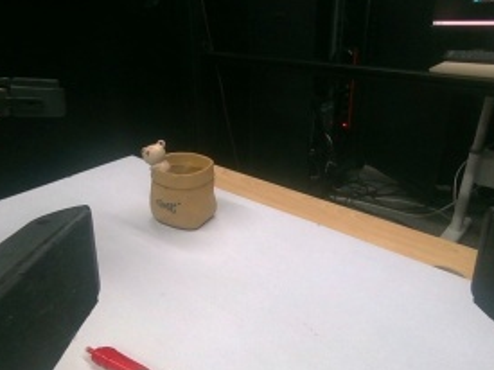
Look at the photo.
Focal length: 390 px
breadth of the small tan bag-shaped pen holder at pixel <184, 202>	7 cm
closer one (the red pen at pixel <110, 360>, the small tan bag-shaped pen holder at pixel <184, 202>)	the red pen
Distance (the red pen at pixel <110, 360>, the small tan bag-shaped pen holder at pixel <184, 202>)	21 cm
